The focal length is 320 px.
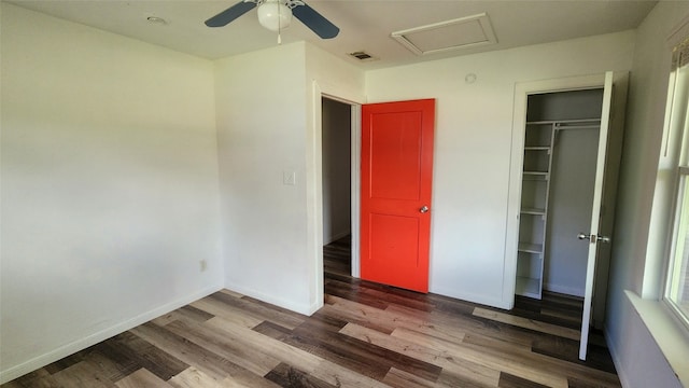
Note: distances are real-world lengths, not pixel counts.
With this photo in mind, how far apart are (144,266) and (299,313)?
54.5 inches

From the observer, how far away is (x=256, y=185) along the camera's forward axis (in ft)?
9.94

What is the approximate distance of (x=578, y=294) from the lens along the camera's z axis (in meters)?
3.26

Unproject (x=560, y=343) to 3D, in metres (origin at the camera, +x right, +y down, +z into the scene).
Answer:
(1.63, 1.13, 2.44)

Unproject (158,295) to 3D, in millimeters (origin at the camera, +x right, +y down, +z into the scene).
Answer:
(-1650, 904, 2867)

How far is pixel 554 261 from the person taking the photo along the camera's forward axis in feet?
11.0

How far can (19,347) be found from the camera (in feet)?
6.87

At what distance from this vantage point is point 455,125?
119 inches

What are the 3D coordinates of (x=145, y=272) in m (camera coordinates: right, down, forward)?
(-1.70, 0.67, 2.76)

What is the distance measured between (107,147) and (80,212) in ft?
1.68

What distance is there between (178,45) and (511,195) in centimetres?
311

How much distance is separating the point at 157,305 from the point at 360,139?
2470 mm

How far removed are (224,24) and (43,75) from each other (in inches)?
56.2

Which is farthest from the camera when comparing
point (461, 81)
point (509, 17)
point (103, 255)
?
point (461, 81)

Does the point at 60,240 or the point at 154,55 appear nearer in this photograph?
the point at 60,240

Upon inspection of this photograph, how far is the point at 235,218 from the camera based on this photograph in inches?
128

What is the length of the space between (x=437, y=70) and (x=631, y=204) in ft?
6.01

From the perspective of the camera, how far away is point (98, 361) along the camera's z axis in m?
2.25

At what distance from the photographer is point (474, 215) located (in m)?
3.02

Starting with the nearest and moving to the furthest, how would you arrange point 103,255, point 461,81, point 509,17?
point 509,17
point 103,255
point 461,81

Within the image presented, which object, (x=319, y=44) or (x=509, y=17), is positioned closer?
(x=509, y=17)

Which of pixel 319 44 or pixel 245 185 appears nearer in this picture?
pixel 319 44

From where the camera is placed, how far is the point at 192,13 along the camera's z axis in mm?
2039
